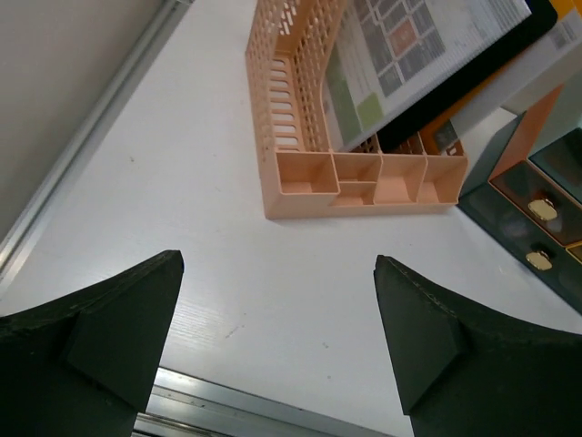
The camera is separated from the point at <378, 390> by four hundred eighty-four millimetres.
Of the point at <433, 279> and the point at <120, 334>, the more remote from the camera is the point at <433, 279>.
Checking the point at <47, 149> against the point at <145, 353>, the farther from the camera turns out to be the point at <47, 149>.
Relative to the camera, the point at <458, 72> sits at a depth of four hundred forty-four millimetres.
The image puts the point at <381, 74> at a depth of four hundred sixty-four millimetres.
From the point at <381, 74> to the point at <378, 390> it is four hundred twenty-two millimetres.
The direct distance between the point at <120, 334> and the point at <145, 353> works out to nineteen millimetres.
